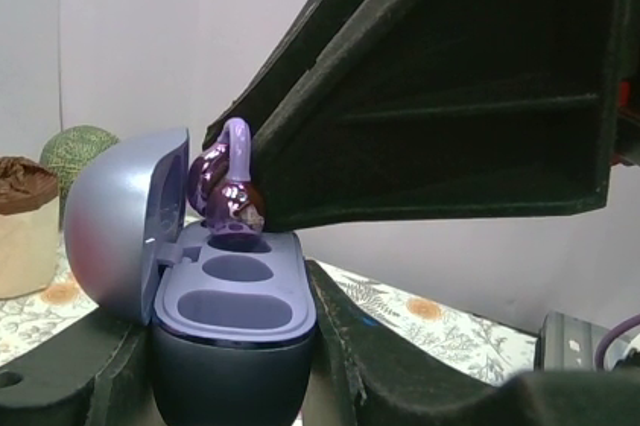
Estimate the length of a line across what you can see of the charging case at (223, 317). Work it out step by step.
True size ≈ 5.3 cm
Edges: (116, 146), (291, 424)
Size in the image = sqrt((291 - 116)^2 + (424 - 146)^2) = 328 px
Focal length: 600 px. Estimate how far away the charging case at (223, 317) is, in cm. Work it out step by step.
Distance from the camera = focal length * true size / size in the image = 600 * 5.3 / 328 = 9.7 cm
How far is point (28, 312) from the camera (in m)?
0.60
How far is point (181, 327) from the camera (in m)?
0.09
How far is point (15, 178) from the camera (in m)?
0.61
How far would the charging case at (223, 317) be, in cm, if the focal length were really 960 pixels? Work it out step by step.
Distance from the camera = focal length * true size / size in the image = 960 * 5.3 / 328 = 15.5 cm
